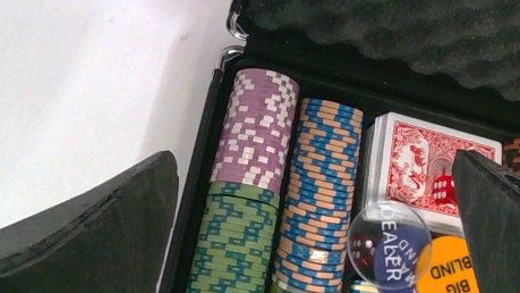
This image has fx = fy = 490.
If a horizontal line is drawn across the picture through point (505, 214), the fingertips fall above it.
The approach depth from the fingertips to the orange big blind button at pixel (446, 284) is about 0.02 meters.
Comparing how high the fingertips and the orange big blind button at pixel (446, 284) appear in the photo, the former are higher.
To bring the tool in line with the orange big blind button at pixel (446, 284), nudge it right.
